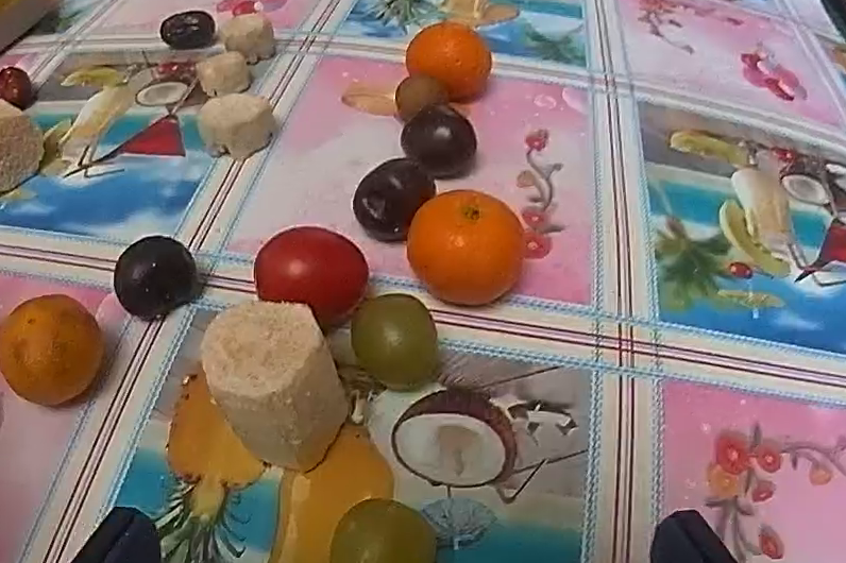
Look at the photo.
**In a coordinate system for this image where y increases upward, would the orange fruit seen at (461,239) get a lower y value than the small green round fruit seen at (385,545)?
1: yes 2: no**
2

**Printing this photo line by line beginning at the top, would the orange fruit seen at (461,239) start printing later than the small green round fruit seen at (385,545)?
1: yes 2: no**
2

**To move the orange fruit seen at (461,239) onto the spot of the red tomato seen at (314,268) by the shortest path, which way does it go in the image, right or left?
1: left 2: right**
1

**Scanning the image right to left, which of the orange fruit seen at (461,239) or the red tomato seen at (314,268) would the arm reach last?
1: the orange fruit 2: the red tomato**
2

